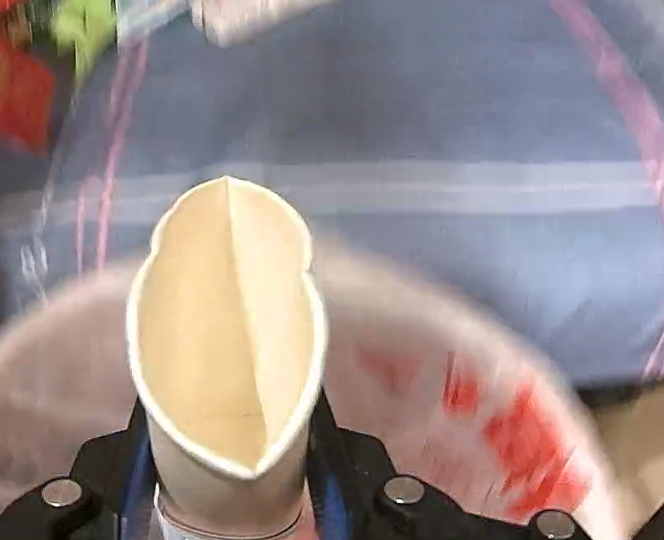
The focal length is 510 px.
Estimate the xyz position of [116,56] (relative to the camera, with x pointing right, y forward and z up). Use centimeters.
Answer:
(-14.9, 32.0, 15.4)

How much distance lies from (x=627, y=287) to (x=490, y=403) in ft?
0.44

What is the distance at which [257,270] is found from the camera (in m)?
0.10

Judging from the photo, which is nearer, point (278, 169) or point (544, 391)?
point (544, 391)

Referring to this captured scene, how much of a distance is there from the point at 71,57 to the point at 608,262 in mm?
381

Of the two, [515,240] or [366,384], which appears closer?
[366,384]

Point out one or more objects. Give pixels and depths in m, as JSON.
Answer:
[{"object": "squashed white paper cup", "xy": [227, 309], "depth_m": 0.096}]

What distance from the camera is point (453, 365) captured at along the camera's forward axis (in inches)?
6.78

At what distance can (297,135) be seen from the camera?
0.27 m

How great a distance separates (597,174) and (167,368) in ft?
0.84

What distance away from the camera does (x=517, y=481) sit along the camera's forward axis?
0.526 feet

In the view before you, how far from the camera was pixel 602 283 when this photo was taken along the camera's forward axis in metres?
0.24

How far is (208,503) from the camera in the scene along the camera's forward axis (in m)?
0.09

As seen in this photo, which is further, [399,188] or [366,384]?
[399,188]

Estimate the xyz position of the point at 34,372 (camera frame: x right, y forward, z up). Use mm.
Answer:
(-131, 196, -47)

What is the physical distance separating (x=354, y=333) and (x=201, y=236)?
0.10 meters

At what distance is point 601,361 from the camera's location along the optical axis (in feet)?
0.86

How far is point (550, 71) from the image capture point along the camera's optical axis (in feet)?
0.95
